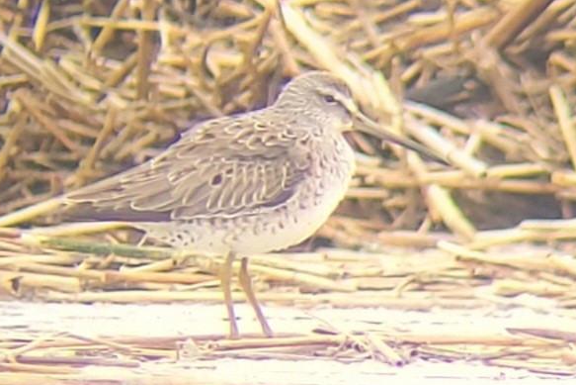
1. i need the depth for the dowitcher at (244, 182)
Judging by eye, the dowitcher at (244, 182) is 1.23 m from the camera.
